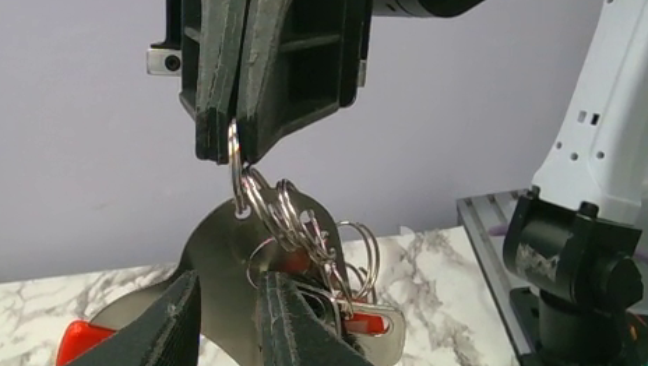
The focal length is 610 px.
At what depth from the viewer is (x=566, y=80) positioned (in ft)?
2.475

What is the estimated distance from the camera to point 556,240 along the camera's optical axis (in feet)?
1.506

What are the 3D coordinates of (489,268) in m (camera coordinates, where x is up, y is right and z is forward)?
(-0.094, 0.176, 0.673)

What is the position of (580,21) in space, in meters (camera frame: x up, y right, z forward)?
(0.182, 0.286, 0.725)

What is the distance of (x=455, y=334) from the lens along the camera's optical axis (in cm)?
58.5

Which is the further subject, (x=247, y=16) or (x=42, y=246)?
(x=42, y=246)

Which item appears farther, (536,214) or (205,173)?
(205,173)

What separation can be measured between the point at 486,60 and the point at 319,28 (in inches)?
22.96

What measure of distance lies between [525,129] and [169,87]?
447 mm

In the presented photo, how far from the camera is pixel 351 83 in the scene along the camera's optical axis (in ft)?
0.685

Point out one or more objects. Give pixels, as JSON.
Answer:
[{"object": "red clip", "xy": [80, 347]}, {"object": "keyring", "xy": [282, 210]}]

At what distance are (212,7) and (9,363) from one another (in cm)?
63.1

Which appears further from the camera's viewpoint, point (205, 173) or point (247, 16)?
point (205, 173)

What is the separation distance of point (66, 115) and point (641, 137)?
647 mm

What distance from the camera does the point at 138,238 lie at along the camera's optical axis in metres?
0.841

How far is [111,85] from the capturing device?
0.753m

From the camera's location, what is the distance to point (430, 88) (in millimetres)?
755

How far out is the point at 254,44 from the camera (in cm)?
15.2
